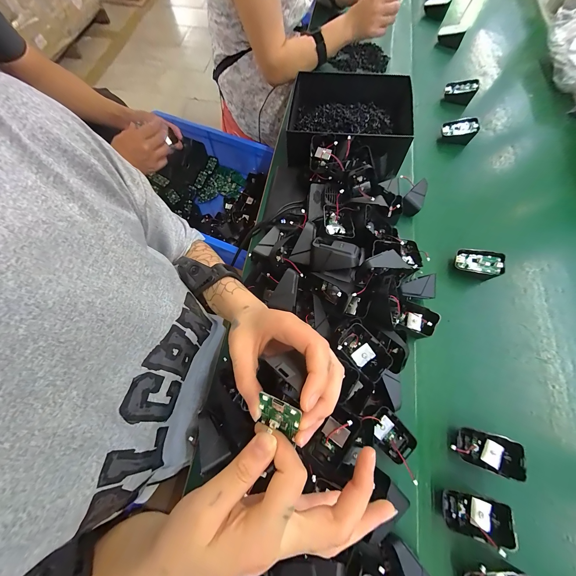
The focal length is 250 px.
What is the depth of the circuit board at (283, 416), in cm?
17.4
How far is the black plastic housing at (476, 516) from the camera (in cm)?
29.8
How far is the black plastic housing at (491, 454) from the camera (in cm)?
31.8
